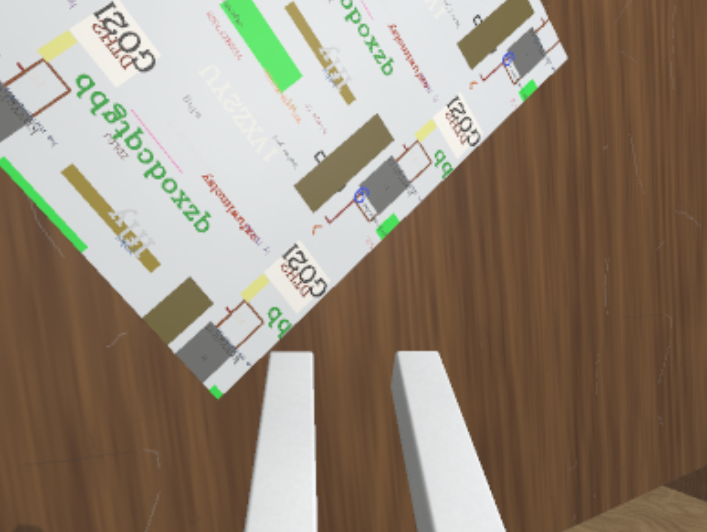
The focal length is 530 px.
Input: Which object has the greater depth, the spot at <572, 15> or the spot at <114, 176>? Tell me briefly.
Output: That's the spot at <572, 15>.
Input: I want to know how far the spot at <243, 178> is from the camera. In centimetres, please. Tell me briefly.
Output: Roughly 24.9 centimeters.
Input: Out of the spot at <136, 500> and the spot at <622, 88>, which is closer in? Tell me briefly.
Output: That's the spot at <136, 500>.
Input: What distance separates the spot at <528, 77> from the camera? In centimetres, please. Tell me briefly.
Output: That's 34.0 centimeters.
